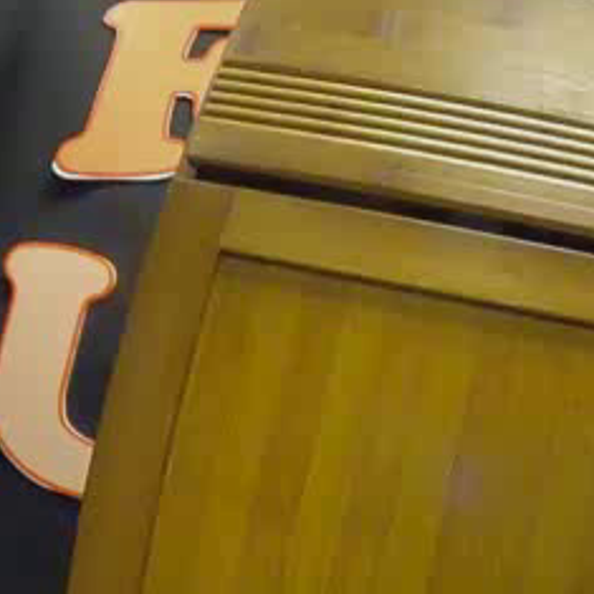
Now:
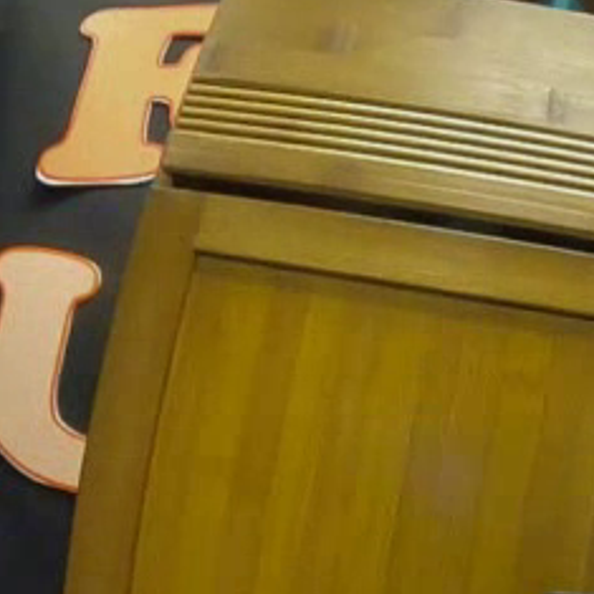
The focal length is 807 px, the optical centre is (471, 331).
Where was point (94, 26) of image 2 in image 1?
[118, 17]
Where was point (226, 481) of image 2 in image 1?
[247, 506]
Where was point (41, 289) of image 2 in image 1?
[54, 287]
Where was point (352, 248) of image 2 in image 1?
[396, 252]
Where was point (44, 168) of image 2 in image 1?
[61, 161]
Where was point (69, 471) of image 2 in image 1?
[76, 477]
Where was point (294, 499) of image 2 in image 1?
[322, 528]
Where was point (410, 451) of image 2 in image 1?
[454, 478]
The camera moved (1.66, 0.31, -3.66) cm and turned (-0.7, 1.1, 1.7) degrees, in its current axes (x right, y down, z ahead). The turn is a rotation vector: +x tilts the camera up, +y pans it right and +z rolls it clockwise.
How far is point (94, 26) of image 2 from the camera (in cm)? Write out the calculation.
In image 1: (118, 17)
Lens distortion: too large to triangulate
Depth ≈ 89.9 cm
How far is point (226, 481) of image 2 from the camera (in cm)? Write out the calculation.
In image 1: (247, 506)
Lens distortion: too large to triangulate
Depth ≈ 36.5 cm
